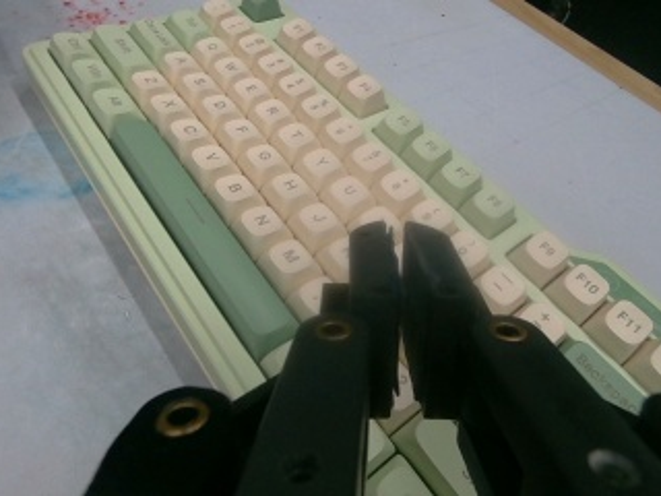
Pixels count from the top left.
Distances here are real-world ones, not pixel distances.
Pixel (310,282) lies at a distance from pixel (284,139) of about 0.07 m.
The camera depth at pixel (25,381) is 0.15 m.
The distance between the camera and pixel (445,344) comes out to 0.08 m.
The nearer to the camera, of pixel (310,282) and pixel (416,116), is pixel (310,282).
The distance between the lens and pixel (284,139) is 0.20 m.
Pixel (445,344) and pixel (25,381) are 0.14 m apart.
